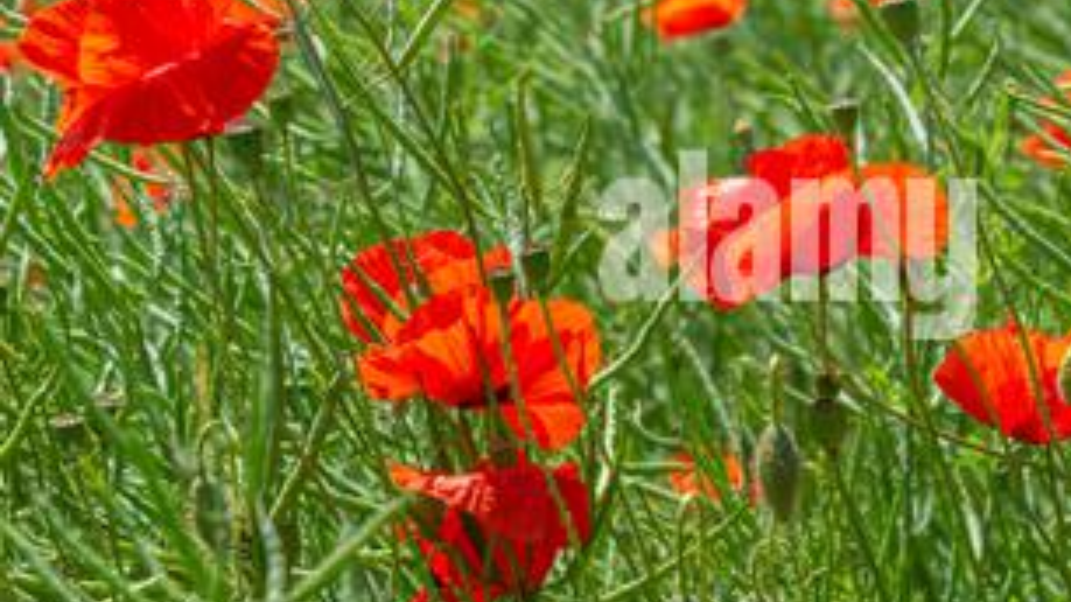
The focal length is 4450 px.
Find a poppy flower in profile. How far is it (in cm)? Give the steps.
Location: (148, 57)
Edges: (36, 68), (274, 36)
Apparent size = sqrt((274 - 36)**2 + (68 - 36)**2) = 240 px
True size ~ 5.4 cm
Distance from the camera = focal length * true size / apparent size = 4450 * 5.4 / 240 = 100.1 cm
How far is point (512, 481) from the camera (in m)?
0.980
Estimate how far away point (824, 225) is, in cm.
99.9
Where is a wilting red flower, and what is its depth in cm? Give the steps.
Location: (803, 218)
Edges: (659, 246), (943, 194)
Apparent size = sqrt((943 - 659)**2 + (246 - 194)**2) = 289 px
True size ~ 6.6 cm
Distance from the camera = focal length * true size / apparent size = 4450 * 6.6 / 289 = 101.6 cm
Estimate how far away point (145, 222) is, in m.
1.236
